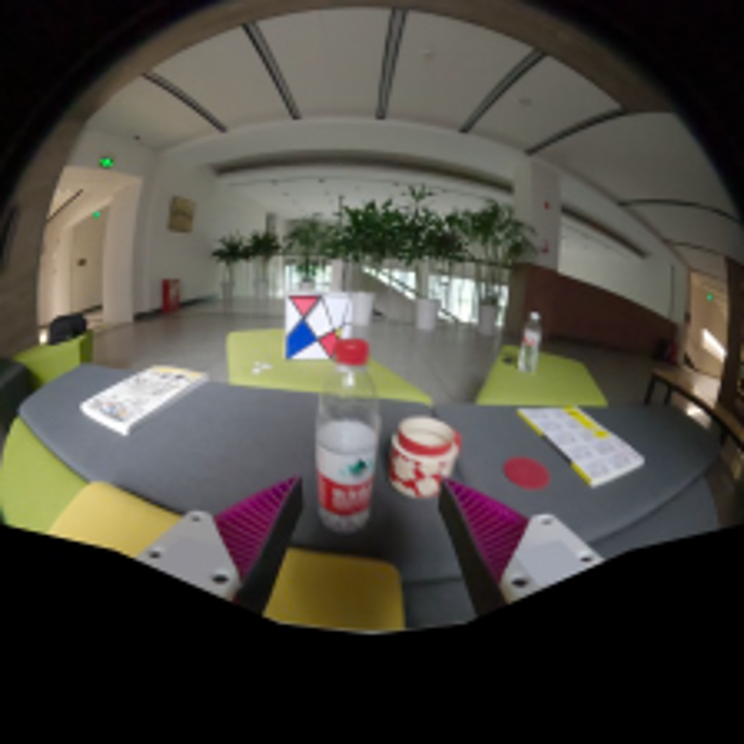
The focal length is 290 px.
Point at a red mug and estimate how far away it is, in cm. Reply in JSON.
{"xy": [423, 450], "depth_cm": 35.7}
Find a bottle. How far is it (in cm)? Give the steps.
Pixel: (347, 426)
Edge pixels: (317, 436), (376, 436)
Apparent size = 376 − 317 = 59 px
Actual size ≈ 5.9 cm
Depth = focal length × actual size / apparent size = 290 × 5.9 / 59 = 29.0 cm
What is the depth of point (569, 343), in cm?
423.0
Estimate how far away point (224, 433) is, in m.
0.48
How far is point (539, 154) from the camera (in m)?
2.80
